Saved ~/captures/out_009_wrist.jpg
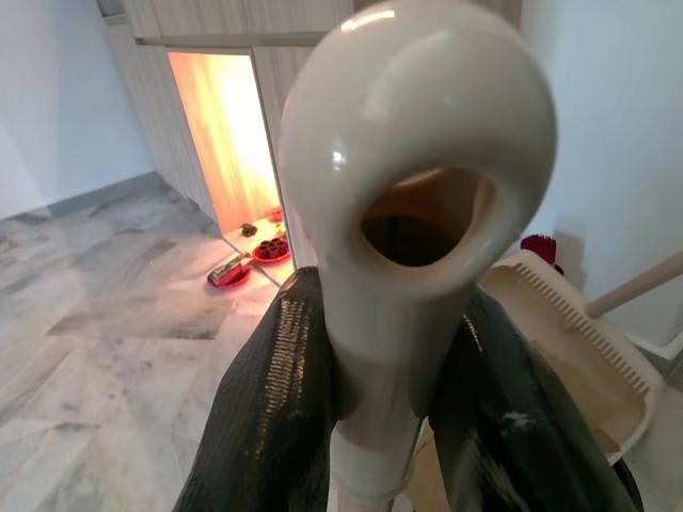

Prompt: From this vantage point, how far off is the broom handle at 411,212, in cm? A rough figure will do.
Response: The broom handle at 411,212 sits about 7 cm away.

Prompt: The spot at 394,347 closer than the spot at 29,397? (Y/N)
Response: Y

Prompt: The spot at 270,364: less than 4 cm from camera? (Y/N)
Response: N

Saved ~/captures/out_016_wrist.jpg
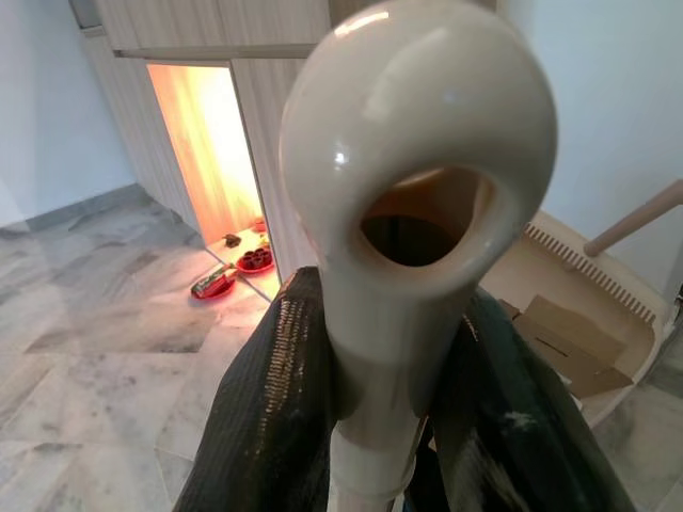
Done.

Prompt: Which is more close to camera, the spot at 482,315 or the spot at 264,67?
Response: Looks like the spot at 482,315.

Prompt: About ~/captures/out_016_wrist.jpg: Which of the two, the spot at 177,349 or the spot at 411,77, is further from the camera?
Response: The farther one is the spot at 177,349.

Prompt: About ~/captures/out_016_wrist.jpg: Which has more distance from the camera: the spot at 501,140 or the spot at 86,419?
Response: It would be the spot at 86,419.

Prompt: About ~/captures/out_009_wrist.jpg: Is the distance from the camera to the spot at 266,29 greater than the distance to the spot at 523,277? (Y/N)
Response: Y

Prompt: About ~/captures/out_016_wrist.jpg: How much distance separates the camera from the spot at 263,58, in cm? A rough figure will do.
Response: About 86 cm.

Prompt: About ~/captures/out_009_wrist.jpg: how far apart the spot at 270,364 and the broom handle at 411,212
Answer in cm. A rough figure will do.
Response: Straight line: 3 cm.

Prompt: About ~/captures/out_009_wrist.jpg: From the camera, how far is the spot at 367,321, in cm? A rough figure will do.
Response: About 6 cm.

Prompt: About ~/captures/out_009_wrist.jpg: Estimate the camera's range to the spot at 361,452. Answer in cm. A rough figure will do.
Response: Approximately 9 cm.

